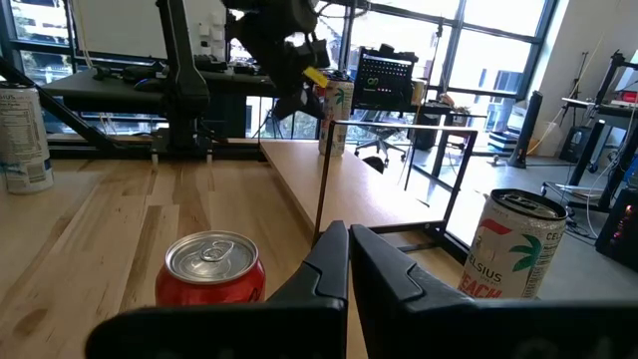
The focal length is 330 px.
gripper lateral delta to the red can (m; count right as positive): -0.074
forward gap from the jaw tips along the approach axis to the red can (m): 0.054
